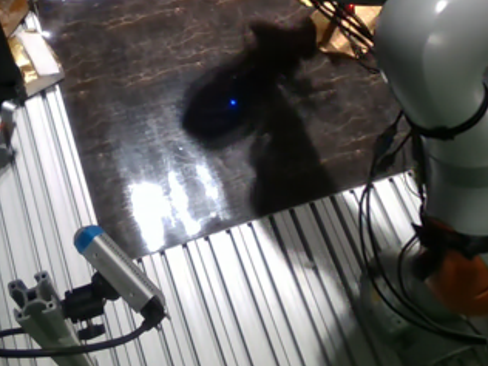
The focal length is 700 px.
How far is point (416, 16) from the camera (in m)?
0.781
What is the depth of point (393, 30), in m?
0.795
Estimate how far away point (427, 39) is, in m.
0.769
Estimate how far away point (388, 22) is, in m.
0.805
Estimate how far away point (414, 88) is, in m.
0.803
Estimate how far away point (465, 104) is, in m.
0.816
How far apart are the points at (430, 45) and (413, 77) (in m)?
0.044
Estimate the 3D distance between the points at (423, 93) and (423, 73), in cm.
3.0
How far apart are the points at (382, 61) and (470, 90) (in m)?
0.106
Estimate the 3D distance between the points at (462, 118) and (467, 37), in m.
0.105
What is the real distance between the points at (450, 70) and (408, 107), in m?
0.080
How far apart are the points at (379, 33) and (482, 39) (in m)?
0.114
